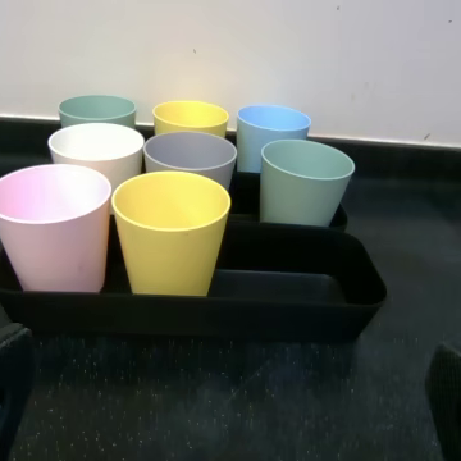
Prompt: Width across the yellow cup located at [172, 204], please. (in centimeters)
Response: 6.3 cm

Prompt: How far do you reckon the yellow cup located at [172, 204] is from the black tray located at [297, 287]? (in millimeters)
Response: 123 mm

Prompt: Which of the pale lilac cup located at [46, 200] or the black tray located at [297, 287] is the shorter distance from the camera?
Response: The pale lilac cup

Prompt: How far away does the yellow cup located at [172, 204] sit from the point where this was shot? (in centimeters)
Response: 29.6 cm

